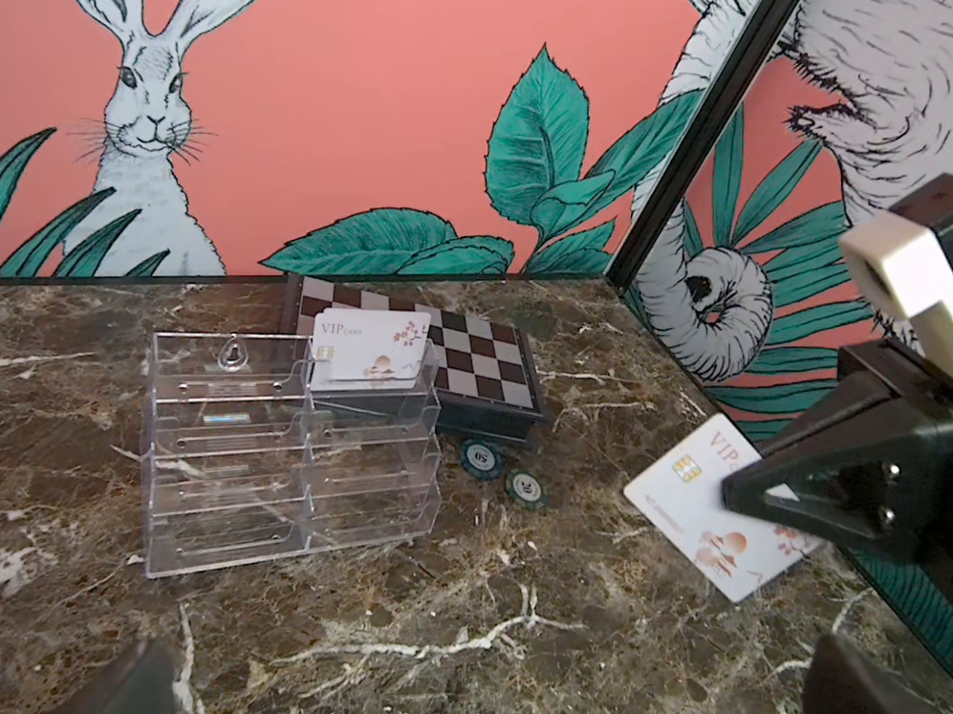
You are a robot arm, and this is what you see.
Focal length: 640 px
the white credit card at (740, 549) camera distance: 29.3 centimeters
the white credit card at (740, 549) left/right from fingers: right: 12.0 centimeters
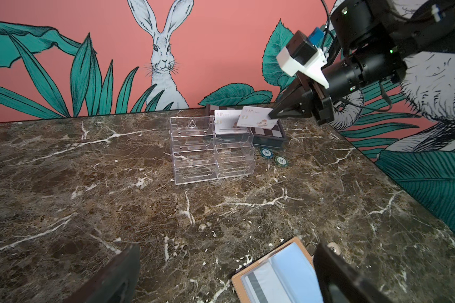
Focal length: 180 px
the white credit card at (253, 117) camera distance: 36.4 centimeters
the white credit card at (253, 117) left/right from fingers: right: 6.4 centimeters
